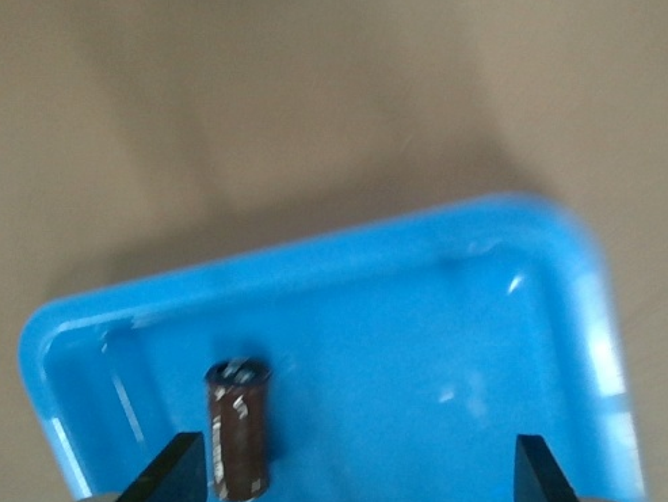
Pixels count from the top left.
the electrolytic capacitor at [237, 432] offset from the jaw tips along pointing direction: 7.4 centimeters
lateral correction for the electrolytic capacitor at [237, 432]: left
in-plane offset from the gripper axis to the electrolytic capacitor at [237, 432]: 6.1 centimeters to the left / 2.1 centimeters down
